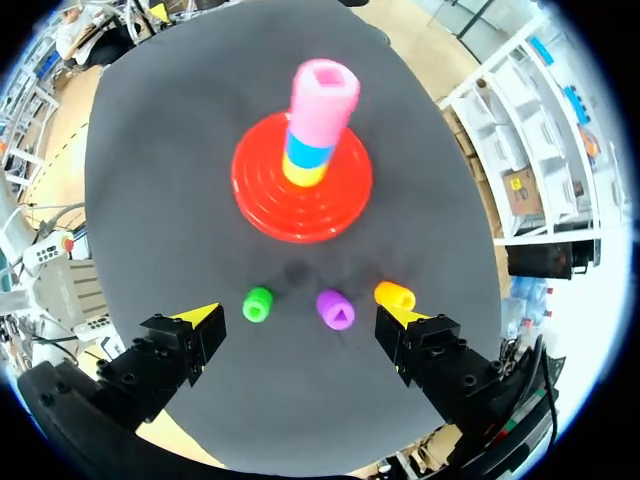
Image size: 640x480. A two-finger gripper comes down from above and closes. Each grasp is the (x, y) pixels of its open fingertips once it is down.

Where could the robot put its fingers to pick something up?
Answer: [[240, 290], [278, 311]]

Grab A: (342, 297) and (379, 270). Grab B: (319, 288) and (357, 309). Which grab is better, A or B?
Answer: B

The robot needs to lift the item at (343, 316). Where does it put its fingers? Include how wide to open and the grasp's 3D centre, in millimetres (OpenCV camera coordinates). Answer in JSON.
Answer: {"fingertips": [[314, 321], [351, 292]], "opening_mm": 53, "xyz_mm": [28, 82, 226]}

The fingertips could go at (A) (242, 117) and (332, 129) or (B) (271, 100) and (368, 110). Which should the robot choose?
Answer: B

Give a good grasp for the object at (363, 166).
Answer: [[275, 109], [363, 126]]

